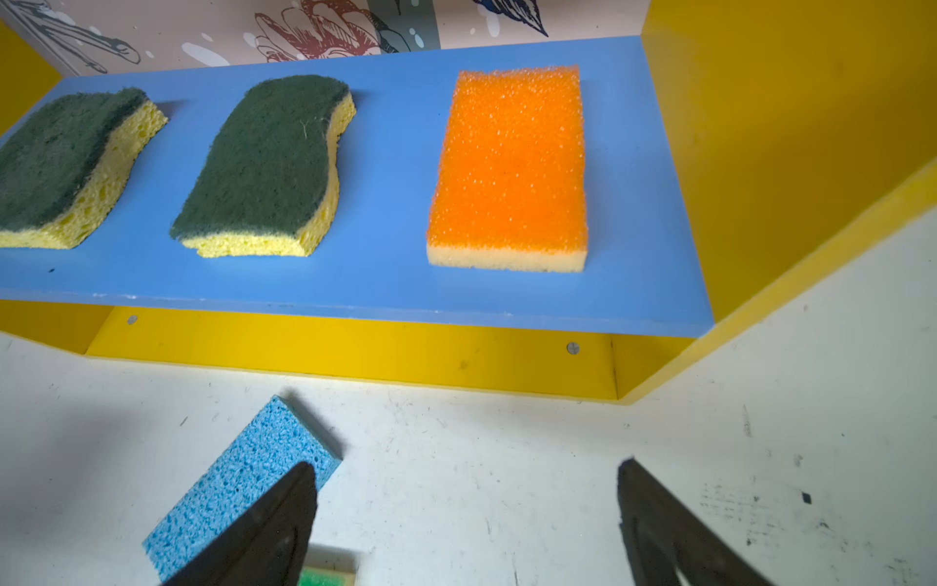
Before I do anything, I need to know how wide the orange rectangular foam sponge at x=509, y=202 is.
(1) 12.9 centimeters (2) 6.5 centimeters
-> (2) 6.5 centimeters
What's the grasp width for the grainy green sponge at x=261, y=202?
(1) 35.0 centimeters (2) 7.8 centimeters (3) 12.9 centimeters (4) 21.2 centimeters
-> (2) 7.8 centimeters
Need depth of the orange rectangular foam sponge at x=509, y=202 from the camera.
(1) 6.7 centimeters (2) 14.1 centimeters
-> (2) 14.1 centimeters
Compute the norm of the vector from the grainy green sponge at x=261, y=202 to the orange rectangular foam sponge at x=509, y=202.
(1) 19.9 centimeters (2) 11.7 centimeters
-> (2) 11.7 centimeters
